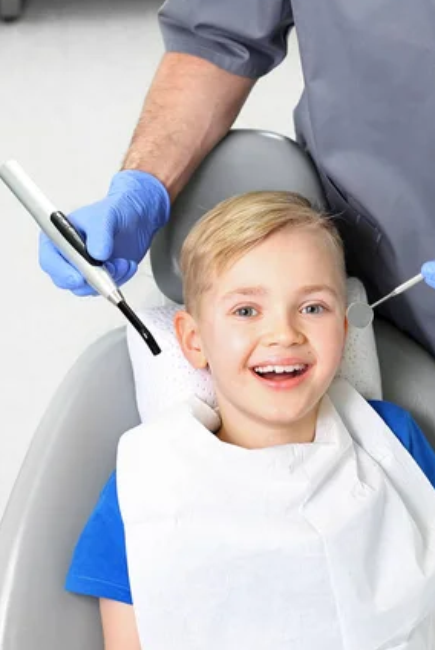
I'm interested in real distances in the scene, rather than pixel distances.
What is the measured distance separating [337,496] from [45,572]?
1.04ft

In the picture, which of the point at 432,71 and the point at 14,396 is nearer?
the point at 432,71

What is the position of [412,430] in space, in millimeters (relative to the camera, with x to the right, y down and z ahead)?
(225, 122, 1624)

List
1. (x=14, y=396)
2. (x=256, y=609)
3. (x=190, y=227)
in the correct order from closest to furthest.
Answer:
(x=256, y=609), (x=190, y=227), (x=14, y=396)

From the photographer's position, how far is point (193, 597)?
143cm

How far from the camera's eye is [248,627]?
1.43 m

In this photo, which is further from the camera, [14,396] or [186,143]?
[14,396]

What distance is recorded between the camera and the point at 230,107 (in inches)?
68.9

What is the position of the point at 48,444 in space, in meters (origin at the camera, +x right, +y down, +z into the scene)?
(-0.18, 0.13, 1.53)

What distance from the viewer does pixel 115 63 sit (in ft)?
11.4

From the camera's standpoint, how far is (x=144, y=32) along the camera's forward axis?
363 cm

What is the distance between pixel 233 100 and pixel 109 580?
631 millimetres

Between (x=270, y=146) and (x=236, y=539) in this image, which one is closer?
(x=236, y=539)

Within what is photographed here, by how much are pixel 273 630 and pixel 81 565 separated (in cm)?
21

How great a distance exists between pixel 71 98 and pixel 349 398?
6.16 feet

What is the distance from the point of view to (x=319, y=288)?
1.52 m

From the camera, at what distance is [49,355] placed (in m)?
2.63

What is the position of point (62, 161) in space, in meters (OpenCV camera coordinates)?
(-0.34, -0.35, 3.09)

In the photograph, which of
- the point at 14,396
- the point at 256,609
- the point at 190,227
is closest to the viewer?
the point at 256,609

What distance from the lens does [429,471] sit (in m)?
1.61

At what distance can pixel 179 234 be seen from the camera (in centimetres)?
169

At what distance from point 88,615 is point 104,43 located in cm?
233

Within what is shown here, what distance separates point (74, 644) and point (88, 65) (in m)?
2.23
